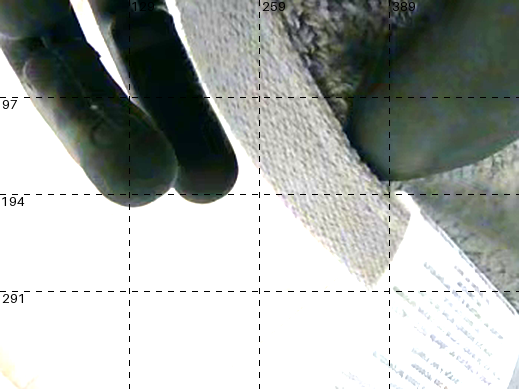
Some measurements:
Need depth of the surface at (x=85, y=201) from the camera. The surface at (x=85, y=201) lies at roughly 61.9 cm from the camera.
